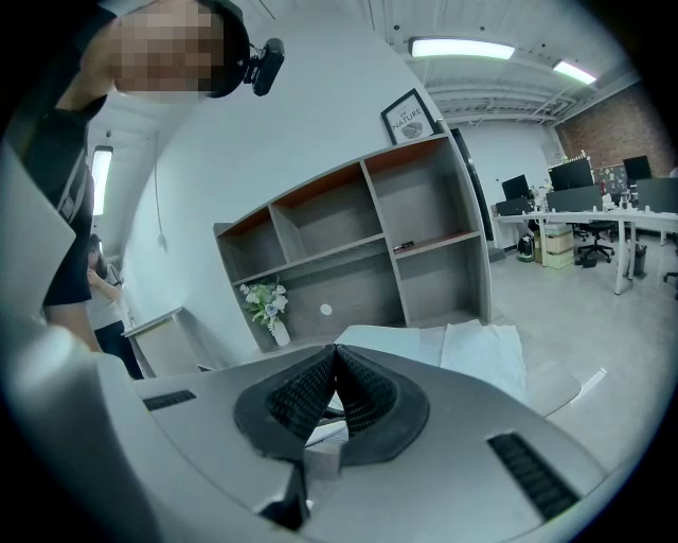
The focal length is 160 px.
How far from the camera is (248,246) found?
676mm

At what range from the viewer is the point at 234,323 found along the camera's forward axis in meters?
0.850

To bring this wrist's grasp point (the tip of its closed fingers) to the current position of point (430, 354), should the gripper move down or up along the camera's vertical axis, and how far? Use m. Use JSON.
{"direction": "down", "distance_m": 0.181}

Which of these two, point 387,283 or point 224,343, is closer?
point 387,283

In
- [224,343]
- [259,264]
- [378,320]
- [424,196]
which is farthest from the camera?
[224,343]

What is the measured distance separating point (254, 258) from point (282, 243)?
281mm

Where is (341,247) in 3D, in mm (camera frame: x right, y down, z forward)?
(6, -57, 442)

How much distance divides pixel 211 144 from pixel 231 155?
0.803 ft

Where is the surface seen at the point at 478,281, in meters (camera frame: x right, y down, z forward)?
(0.431, 0.042, 0.403)

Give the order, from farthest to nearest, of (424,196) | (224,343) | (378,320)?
(224,343)
(378,320)
(424,196)

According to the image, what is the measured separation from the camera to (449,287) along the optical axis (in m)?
0.505

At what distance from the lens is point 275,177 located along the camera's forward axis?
1.897 feet

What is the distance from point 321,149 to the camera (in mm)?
512

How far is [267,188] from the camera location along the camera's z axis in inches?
23.53

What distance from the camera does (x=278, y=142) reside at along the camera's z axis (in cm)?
54.3

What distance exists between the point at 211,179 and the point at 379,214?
922 millimetres

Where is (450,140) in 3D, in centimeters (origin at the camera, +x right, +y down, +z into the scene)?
(29.5, -33.8, 30.4)

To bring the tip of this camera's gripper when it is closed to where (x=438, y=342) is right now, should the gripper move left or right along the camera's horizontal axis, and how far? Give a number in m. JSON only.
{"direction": "right", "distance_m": 0.296}

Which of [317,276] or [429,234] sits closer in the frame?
[429,234]

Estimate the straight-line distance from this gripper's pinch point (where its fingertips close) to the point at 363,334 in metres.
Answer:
0.411

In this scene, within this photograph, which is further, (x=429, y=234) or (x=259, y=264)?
(x=259, y=264)

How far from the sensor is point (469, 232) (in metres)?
0.358

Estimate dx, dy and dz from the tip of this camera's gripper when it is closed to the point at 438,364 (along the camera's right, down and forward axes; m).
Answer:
(0.251, 0.185, 0.216)

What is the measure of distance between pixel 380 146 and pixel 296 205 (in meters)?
0.372

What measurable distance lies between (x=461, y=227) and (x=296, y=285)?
0.651 m

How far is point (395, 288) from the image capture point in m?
0.558

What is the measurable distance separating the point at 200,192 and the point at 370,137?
0.956 meters
